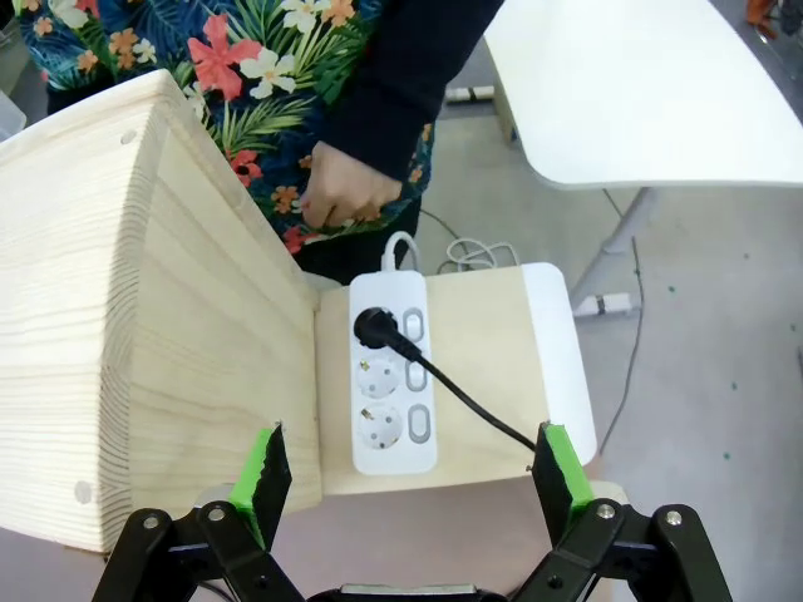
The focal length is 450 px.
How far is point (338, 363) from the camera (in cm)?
41.7
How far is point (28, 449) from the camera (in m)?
0.118
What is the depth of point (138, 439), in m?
0.141
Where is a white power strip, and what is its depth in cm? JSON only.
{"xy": [394, 442], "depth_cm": 35.2}
